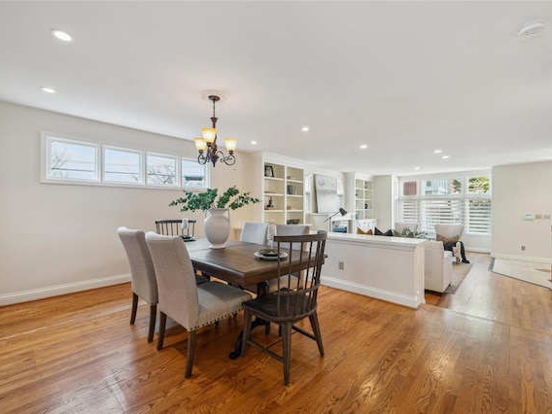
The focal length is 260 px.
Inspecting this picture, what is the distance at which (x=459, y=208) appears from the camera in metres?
8.23

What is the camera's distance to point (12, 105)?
3001 millimetres

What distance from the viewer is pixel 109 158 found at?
149 inches

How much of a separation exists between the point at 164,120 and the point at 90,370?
2.96 meters

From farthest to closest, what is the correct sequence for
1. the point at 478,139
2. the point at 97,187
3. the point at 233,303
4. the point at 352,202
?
the point at 352,202
the point at 478,139
the point at 97,187
the point at 233,303

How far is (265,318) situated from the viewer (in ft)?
5.97

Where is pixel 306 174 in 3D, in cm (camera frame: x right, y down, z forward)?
(81, -87, 687)

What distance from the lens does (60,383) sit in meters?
1.72

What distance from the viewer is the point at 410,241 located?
125 inches

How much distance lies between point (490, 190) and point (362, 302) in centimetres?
713

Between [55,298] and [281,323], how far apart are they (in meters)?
3.24

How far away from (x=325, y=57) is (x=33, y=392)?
3.14 meters

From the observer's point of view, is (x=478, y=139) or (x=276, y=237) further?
(x=478, y=139)

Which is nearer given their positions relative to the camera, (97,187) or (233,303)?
(233,303)

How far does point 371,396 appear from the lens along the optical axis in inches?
64.9

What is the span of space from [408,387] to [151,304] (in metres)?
2.09

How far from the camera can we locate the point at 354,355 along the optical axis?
6.88 ft

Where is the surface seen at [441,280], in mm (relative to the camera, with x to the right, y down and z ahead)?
(2440, 1083, 3838)

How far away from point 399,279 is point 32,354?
3.67 metres

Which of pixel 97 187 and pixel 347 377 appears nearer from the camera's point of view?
pixel 347 377

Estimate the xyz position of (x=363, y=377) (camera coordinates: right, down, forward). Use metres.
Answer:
(0.62, 1.21, 1.83)

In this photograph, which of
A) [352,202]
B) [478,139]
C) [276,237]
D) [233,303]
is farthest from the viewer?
[352,202]

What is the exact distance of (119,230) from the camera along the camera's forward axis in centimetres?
231
